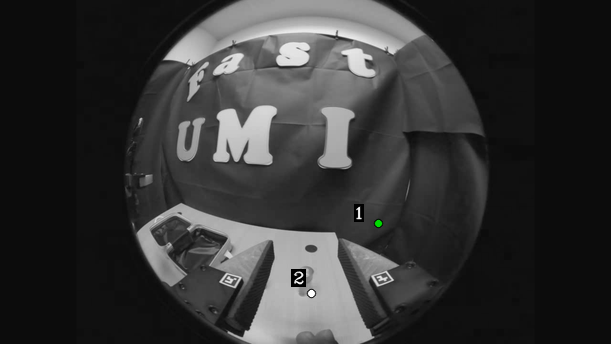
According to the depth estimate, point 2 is 15.4 inches from the camera.
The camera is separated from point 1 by 31.7 inches.
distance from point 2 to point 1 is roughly 23.6 inches
